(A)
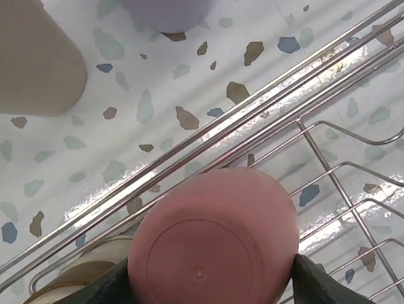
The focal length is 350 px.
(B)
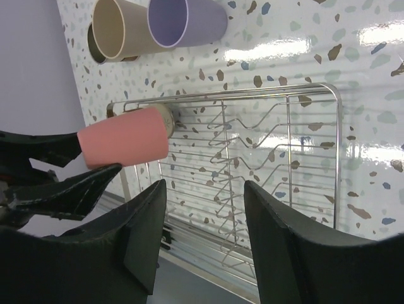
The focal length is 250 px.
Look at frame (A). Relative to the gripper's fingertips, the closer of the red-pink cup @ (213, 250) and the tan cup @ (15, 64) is the red-pink cup.
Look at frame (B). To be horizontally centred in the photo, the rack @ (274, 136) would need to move left.
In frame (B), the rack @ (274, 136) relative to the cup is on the right.
